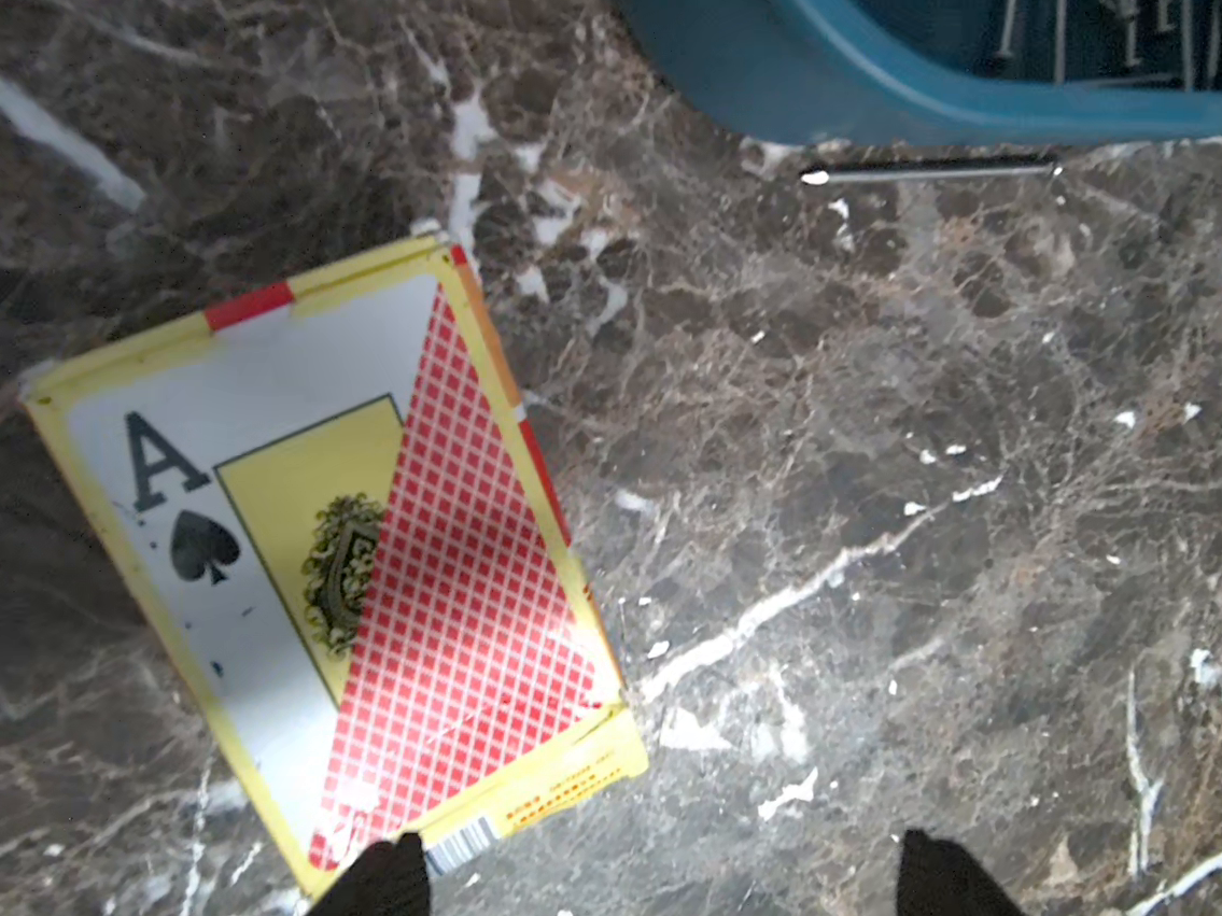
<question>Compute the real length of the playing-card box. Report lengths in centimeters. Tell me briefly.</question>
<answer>close to 10.1 cm</answer>
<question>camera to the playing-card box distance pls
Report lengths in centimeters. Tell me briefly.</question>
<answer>About 11.8 cm from the camera.</answer>
